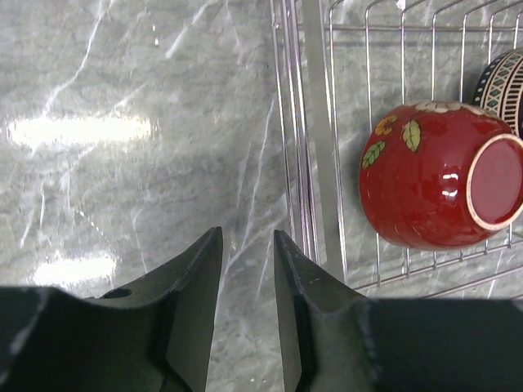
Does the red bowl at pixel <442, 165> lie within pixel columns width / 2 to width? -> Yes
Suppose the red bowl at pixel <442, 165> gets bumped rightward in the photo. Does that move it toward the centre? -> No
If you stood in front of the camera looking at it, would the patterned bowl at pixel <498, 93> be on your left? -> Yes
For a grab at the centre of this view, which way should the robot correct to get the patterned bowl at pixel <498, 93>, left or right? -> Right
